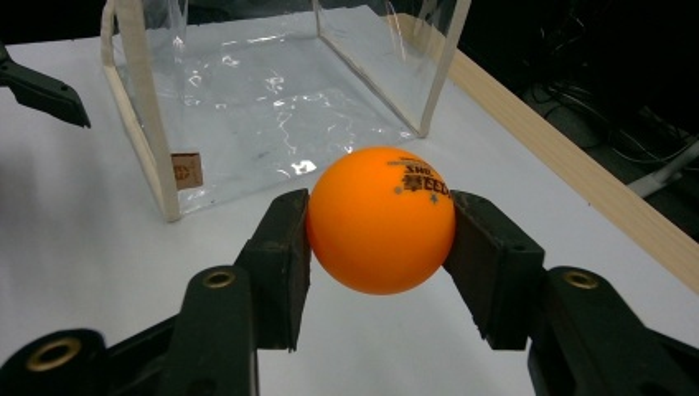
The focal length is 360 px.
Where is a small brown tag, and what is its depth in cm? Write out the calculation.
Pixel: (185, 160)
Endpoints: (173, 172), (199, 168)
Apparent size = sqrt((199 - 173)**2 + (172 - 168)**2) = 26 px
Real size ~ 1.7 cm
Distance = focal length * real size / apparent size = 360 * 1.7 / 26 = 23.5 cm
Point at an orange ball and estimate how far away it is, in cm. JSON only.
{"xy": [379, 216], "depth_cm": 7.0}
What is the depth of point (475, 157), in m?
0.36
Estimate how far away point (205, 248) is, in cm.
25.6
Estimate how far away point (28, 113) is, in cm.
30.4
